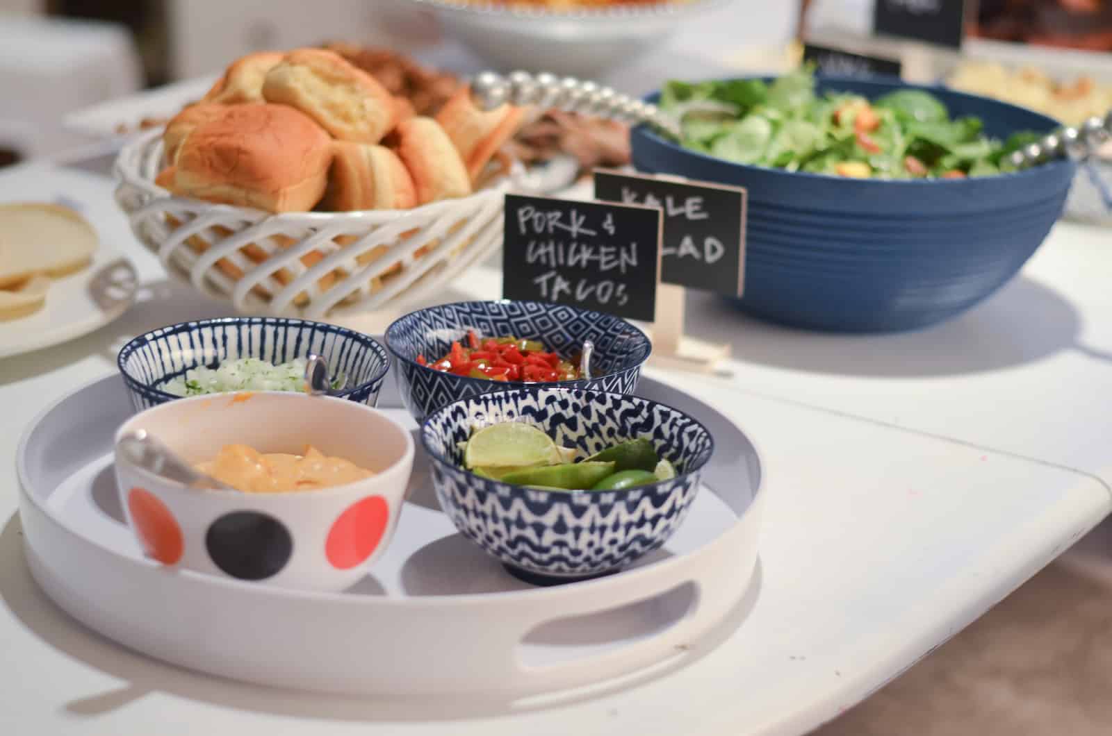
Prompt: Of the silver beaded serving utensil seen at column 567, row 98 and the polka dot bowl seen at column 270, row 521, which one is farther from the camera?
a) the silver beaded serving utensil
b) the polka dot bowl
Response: a) the silver beaded serving utensil

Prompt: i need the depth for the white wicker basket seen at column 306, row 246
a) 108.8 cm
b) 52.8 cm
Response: a) 108.8 cm

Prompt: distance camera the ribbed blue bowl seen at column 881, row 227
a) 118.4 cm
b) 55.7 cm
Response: a) 118.4 cm

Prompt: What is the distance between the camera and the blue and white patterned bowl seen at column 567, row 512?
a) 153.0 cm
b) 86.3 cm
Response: b) 86.3 cm

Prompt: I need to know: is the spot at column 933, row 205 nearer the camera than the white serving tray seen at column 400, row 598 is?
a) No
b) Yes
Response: a) No

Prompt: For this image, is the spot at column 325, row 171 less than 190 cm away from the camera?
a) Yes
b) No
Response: a) Yes

